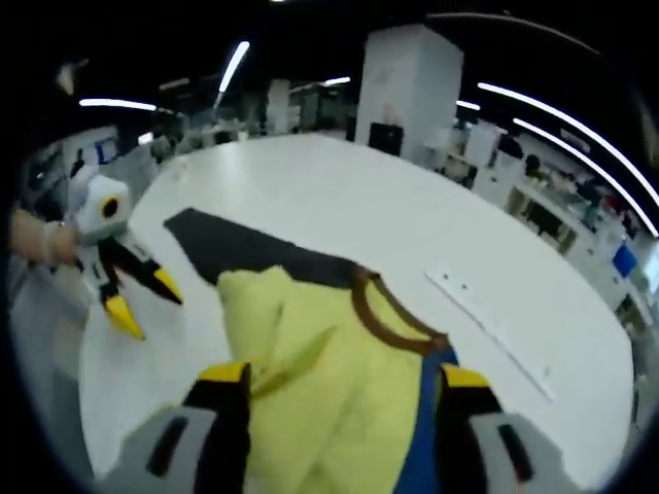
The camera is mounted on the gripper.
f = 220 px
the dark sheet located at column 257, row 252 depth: 31.7 centimetres.
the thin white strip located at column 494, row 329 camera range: 24.0 centimetres.
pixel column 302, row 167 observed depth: 71.0 centimetres.
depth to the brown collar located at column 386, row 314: 24.9 centimetres.
